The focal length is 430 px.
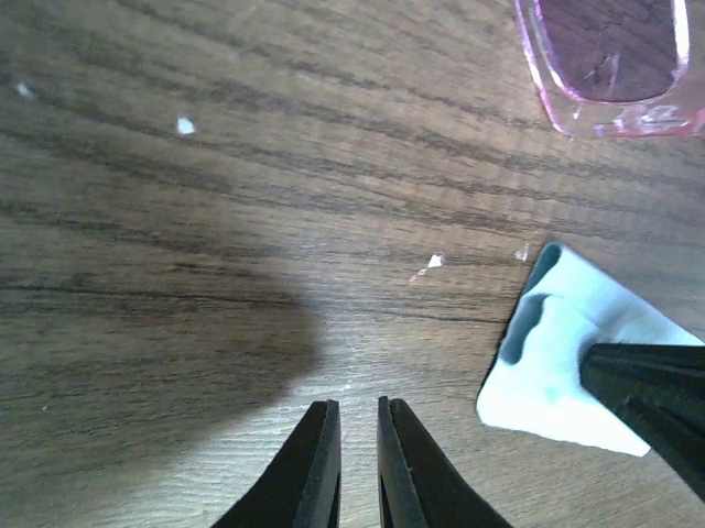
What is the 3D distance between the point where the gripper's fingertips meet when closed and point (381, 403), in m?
0.010

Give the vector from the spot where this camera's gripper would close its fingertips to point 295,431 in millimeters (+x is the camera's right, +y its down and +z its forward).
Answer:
(-11, -6, -19)

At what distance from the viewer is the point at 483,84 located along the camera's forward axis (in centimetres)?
11.0

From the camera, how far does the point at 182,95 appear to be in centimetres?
7.9

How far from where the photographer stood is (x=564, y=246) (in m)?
0.140

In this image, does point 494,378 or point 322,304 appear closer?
point 322,304

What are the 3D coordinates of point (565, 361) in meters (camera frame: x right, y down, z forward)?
(0.074, 0.033, 0.152)

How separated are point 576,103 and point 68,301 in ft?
0.412

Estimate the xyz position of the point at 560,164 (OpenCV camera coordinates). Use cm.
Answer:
(6.2, -3.2, 13.1)

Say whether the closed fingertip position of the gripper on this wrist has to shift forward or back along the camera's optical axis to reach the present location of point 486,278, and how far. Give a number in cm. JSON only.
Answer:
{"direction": "forward", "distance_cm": 3.2}

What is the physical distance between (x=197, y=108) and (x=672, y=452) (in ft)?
0.554

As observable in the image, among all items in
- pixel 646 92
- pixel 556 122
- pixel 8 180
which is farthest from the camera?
pixel 646 92

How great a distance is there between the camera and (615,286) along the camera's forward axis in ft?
0.511

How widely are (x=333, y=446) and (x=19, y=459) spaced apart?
0.059 meters

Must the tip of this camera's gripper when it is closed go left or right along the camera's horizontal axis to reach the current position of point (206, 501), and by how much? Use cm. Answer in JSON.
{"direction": "left", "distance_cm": 3.6}

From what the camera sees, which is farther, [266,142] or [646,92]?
[646,92]

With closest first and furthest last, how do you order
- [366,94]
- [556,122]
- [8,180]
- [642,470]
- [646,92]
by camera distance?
[8,180]
[366,94]
[556,122]
[646,92]
[642,470]

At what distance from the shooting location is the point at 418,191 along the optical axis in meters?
0.109

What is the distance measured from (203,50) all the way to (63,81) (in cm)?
2.4

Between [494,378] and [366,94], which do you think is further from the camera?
[494,378]

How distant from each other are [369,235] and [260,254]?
2.7cm

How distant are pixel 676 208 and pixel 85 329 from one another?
20.2 centimetres

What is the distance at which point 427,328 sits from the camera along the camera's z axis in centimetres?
12.1

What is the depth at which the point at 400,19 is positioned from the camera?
0.096 m

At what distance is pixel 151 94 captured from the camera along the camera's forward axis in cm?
7.7

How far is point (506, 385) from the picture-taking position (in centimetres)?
14.2

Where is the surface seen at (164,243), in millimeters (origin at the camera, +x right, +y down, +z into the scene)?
(-37, -5, 84)
